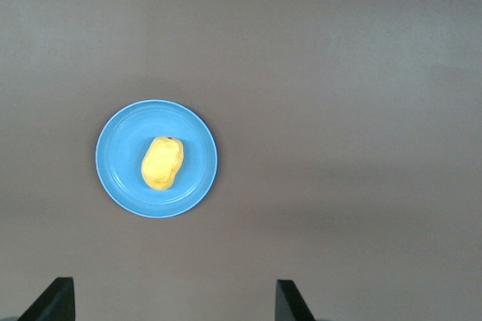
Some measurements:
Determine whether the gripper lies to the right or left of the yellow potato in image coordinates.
right
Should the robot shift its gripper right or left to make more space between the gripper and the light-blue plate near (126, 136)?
right
